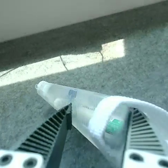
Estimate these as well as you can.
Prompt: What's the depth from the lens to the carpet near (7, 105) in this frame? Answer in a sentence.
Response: The depth is 32.4cm.

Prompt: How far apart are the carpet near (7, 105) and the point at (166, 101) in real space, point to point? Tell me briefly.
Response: ~32.1cm

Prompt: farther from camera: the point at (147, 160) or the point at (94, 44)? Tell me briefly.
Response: Farther: the point at (94, 44)

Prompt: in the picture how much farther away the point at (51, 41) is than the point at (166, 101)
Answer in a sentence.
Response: The point at (51, 41) is 8.6cm farther back.

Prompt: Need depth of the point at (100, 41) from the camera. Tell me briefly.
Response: Looks like 40.2cm.

